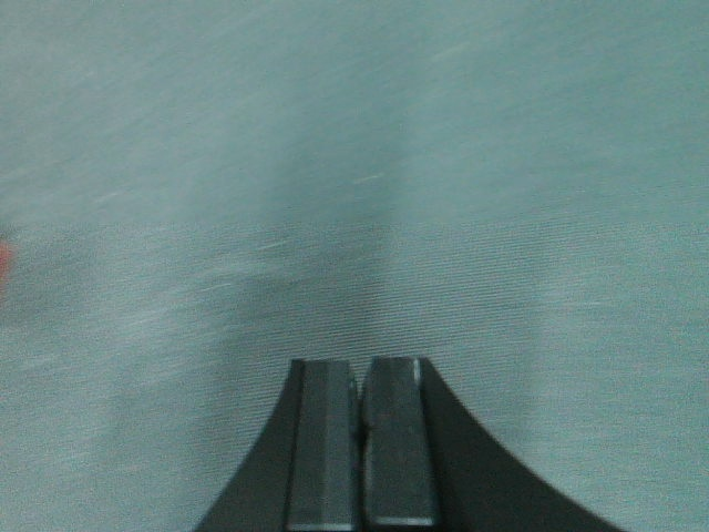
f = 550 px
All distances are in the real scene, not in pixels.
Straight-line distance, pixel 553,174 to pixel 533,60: 6.2 centimetres.
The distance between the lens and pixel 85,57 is 27.4 centimetres.
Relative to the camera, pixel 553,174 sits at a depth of 25.7 centimetres.
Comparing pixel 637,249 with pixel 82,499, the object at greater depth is pixel 637,249.
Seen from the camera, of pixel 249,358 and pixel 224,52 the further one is pixel 224,52.
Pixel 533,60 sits 27.5 centimetres from the camera.
